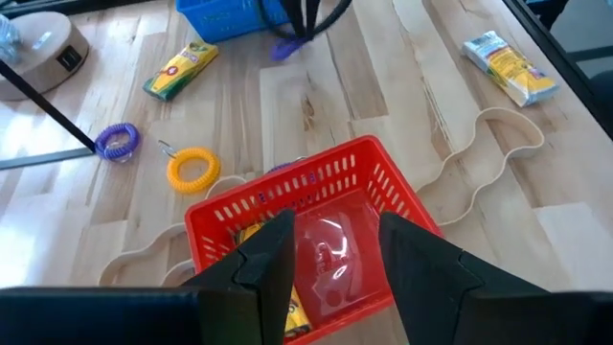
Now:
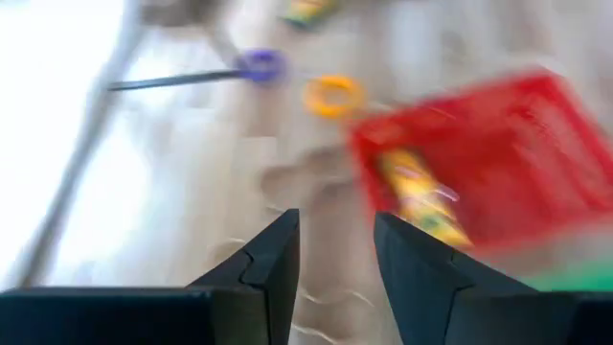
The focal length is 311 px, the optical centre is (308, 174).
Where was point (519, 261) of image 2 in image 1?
[374, 328]
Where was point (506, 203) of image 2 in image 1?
[358, 268]
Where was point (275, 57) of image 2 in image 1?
[129, 134]
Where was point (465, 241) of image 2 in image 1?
[307, 324]
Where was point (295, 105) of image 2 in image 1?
[151, 183]
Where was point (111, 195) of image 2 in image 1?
out of view
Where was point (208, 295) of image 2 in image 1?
on the gripper
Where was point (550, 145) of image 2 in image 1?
[385, 207]
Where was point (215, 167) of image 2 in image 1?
[54, 265]
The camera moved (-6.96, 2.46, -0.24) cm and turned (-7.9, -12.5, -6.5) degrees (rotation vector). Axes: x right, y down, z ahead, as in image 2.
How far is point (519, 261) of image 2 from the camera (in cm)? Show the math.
In image 1: (374, 328)
Lens distortion: small
Corrected for the turn = (374, 328) rotated by (7.9, 12.5, 6.5) degrees = (427, 296)
Parallax in x = 427 - 519 = -92 px
Pixels from centre = 427 - 308 = 119 px
Depth = (focal length · move right - pixels from centre · move ahead) / parallax = (311 · (-6.96) - 119 · (-0.24)) / (-92) = (-2164.56 - (-28.56)) / (-92) = -2136 / (-92) = 23.2 cm
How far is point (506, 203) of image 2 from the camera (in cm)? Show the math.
In image 1: (358, 268)
Lens distortion: small
Corrected for the turn = (358, 268) rotated by (7.9, 12.5, 6.5) degrees = (419, 236)
Parallax in x = 419 - 506 = -87 px
Pixels from centre = 419 - 308 = 111 px
Depth = (focal length · move right - pixels from centre · move ahead) / parallax = (311 · (-6.96) - 111 · (-0.24)) / (-87) = (-2164.56 - (-26.64)) / (-87) = -2137.92 / (-87) = 24.6 cm
